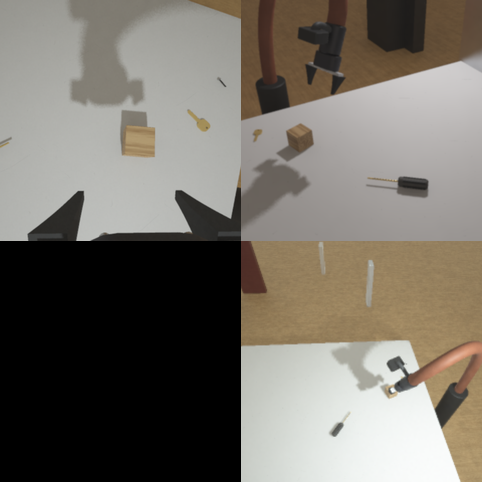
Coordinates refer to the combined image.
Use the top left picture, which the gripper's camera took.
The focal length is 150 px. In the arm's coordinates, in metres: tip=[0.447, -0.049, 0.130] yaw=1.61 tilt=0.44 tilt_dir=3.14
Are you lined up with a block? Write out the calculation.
Block: pixel (138, 141)
Spot straight below the gripper: (117, 177)
Error right in the image ~ 0.029 m
Error up in the image ~ 0.051 m
Image right, in the arm's axes = (cos(yaw), sin(yaw)) = (cos(1.61), sin(1.61)) = (-0.039, 0.999)
Image up, in the arm's axes = (-sin(yaw), cos(yaw)) = (-0.999, -0.039)
Move = error right * image right + error up * image up = 0.029 * (-0.039, 0.999) + 0.051 * (-0.999, -0.039) = (-0.052, 0.027) m
New position = tip + move = (0.447, -0.049) + (-0.052, 0.027) = (0.395, -0.022) m
Length of the move = sqrt((-0.052)**2 + 0.027**2) = 0.059 m
Lined up (within 0.02 m)? 0.059 >= 0.02, so no
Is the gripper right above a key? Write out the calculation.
Key: pixel (200, 123)
Spot straight below the gripper: (117, 177)
Error right in the image ~ 0.150 m
Error up in the image ~ 0.089 m
Image right, in the arm's axes = (cos(yaw), sin(yaw)) = (cos(1.61), sin(1.61)) = (-0.039, 0.999)
Image up, in the arm's axes = (-sin(yaw), cos(yaw)) = (-0.999, -0.039)
Move = error right * image right + error up * image up = 0.150 * (-0.039, 0.999) + 0.089 * (-0.999, -0.039) = (-0.095, 0.146) m
New position = tip + move = (0.447, -0.049) + (-0.095, 0.146) = (0.352, 0.097) m
Length of the move = sqrt((-0.095)**2 + 0.146**2) = 0.174 m
Lined up (within 0.02 m)? 0.174 >= 0.02, so no
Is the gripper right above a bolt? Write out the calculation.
Bolt: pixel (220, 79)
Spot straight below the gripper: (117, 177)
Error right in the image ~ 0.203 m
Error up in the image ~ 0.176 m
Image right, in the arm's axes = (cos(yaw), sin(yaw)) = (cos(1.61), sin(1.61)) = (-0.039, 0.999)
Image up, in the arm's axes = (-sin(yaw), cos(yaw)) = (-0.999, -0.039)
Move = error right * image right + error up * image up = 0.203 * (-0.039, 0.999) + 0.176 * (-0.999, -0.039) = (-0.184, 0.196) m
New position = tip + move = (0.447, -0.049) + (-0.184, 0.196) = (0.263, 0.147) m
Length of the move = sqrt((-0.184)**2 + 0.196**2) = 0.269 m
Lined up (within 0.02 m)? 0.269 >= 0.02, so no
